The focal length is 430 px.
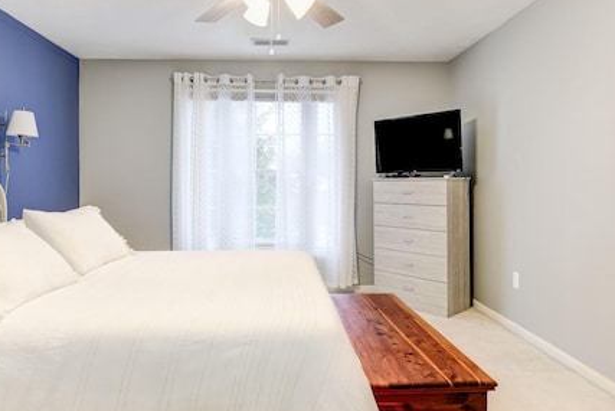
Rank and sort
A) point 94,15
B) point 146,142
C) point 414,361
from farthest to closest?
point 146,142 > point 94,15 > point 414,361

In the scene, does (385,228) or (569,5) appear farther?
(385,228)

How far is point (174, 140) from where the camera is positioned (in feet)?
13.9

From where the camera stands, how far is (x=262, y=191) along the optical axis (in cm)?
444

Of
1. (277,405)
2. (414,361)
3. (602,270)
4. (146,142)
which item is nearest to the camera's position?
(277,405)

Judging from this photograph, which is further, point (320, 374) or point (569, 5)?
point (569, 5)

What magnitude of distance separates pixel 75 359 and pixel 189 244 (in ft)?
9.72

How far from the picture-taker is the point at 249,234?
4355 millimetres

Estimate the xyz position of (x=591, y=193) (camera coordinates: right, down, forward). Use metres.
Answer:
(1.65, -0.08, 2.61)

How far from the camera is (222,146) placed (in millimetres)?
4260

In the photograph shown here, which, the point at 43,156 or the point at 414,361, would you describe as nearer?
the point at 414,361

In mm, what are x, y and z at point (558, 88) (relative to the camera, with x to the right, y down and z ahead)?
(1626, -768, 2853)

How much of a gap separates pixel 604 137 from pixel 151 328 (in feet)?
8.35

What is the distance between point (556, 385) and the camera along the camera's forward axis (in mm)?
2578

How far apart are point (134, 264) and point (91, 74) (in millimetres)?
2698

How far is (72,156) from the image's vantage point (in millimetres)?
4080

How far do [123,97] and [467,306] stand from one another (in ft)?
12.7

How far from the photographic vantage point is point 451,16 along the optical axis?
327cm

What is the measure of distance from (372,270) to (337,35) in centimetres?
238

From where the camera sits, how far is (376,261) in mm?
4253

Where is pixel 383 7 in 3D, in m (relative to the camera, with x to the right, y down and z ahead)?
(0.55, -1.44, 3.06)

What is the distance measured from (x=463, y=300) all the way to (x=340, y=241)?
124 cm

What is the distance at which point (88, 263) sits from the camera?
2.29m
